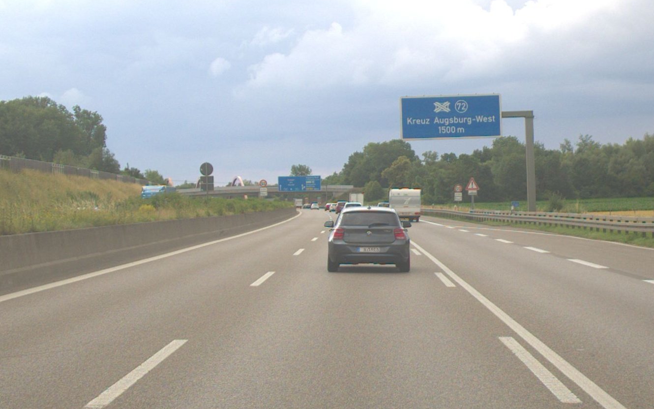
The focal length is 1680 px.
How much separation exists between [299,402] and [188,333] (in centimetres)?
682

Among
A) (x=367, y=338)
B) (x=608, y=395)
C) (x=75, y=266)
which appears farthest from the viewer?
(x=75, y=266)

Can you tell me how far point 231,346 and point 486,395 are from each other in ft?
16.2

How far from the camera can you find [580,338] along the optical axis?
18506 mm

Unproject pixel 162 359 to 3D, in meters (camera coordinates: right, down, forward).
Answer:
(-1.57, 1.46, 16.12)

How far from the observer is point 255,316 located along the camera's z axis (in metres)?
22.2

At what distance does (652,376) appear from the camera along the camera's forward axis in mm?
14607

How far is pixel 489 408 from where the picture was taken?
40.6ft

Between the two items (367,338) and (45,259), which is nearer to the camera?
(367,338)

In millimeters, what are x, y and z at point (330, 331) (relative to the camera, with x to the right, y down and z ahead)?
(37, 1451, 19404)

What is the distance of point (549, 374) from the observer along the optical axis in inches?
577

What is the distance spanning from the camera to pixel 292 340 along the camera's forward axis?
18.3 metres

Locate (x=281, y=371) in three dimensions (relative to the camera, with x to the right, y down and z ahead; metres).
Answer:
(-0.40, 1.48, 15.00)

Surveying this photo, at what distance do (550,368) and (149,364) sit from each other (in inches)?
144

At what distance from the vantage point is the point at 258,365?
15.5 metres

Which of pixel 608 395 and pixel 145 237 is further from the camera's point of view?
pixel 145 237

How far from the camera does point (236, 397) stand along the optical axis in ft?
43.0

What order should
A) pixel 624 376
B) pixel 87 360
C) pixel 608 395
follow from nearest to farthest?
pixel 608 395 < pixel 624 376 < pixel 87 360

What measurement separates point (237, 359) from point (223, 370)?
1.25 m

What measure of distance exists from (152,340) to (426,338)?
3009mm

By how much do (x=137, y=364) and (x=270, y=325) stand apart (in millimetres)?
4899

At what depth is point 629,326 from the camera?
2045 centimetres

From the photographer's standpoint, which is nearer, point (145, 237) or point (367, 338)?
point (367, 338)
